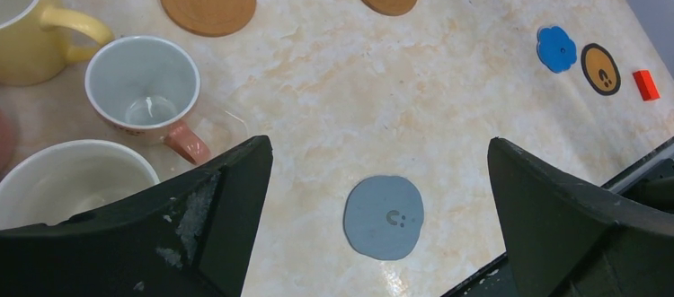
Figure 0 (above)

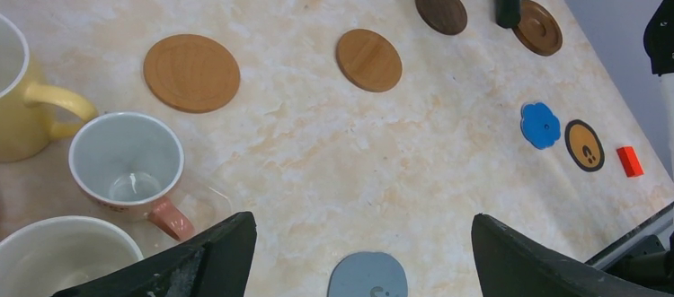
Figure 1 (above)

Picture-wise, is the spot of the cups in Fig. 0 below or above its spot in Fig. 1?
above
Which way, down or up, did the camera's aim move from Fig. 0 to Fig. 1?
up
